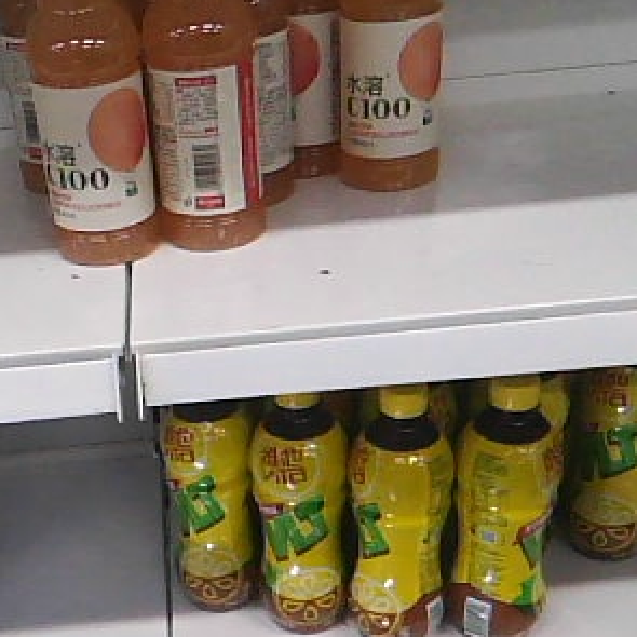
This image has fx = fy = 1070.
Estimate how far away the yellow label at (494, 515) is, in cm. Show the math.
Physical span ≈ 5.4 cm
Opposite edges: (461, 512), (547, 521)
Apparent span = √((547 - 461)² + (521 - 512)²) = 86 px
Depth = focal length × physical span / apparent span = 1070 × 5.4 / 86 = 67.2 cm
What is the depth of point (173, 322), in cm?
56.9
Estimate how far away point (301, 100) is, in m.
0.69
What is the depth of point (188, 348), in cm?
54.9
